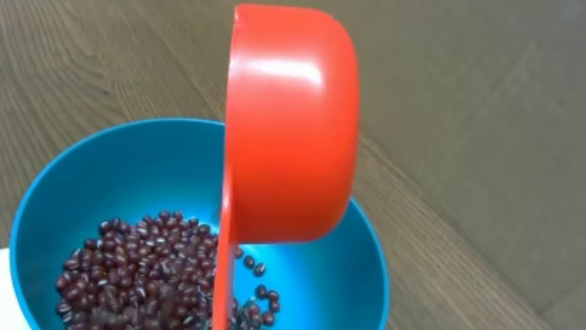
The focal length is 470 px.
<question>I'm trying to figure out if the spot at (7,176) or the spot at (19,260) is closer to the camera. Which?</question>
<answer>the spot at (19,260)</answer>
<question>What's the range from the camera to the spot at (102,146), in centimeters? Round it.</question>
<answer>roughly 23 centimetres</answer>
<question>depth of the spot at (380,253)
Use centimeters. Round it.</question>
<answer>roughly 23 centimetres</answer>
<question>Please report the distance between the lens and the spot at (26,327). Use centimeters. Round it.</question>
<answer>roughly 22 centimetres</answer>
